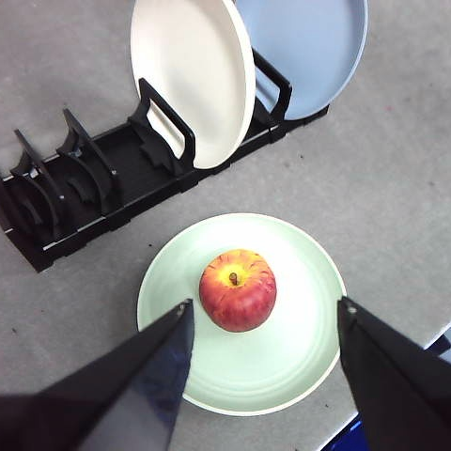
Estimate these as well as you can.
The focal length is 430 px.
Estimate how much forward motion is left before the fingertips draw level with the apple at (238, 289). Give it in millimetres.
207mm
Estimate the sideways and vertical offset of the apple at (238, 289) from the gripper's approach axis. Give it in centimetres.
left by 2.4cm, down by 10.7cm
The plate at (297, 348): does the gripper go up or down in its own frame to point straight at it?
down
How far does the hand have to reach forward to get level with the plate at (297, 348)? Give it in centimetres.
22.6cm
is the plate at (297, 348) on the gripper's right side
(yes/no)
yes
